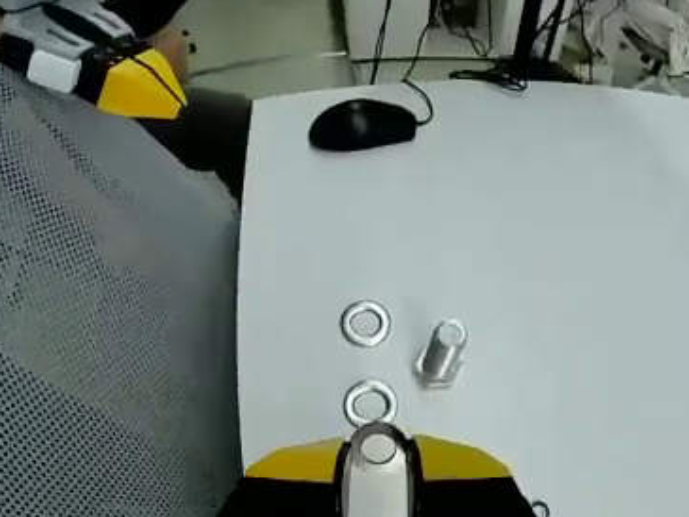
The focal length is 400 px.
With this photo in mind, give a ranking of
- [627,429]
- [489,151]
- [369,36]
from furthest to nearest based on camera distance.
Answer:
[369,36]
[489,151]
[627,429]

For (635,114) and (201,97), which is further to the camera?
(201,97)

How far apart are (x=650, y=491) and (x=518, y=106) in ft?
1.444

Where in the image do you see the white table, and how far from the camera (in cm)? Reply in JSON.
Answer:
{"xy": [640, 285], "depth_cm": 28.9}

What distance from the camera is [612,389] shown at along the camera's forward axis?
0.795 feet

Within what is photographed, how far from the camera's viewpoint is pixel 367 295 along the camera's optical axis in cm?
30.4

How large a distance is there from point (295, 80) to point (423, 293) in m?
1.878

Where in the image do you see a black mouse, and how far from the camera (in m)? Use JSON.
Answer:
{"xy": [359, 121], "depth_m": 0.385}

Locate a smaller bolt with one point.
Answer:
[378, 448]

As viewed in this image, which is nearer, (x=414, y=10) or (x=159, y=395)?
(x=159, y=395)

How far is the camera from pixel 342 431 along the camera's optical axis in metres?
0.246

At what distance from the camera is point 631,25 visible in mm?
1388

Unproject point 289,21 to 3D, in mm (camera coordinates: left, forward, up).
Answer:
(392, 2382, 1623)

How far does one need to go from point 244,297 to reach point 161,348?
0.082 meters

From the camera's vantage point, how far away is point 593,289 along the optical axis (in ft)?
0.955

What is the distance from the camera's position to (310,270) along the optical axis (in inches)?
12.57

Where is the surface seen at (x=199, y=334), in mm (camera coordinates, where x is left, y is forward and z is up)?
(112, 289, -58)

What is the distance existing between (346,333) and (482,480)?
0.211m

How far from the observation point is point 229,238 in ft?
1.168

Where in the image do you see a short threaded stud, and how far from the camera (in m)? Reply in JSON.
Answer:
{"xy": [442, 350], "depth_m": 0.213}

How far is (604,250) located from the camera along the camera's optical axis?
31.3 centimetres
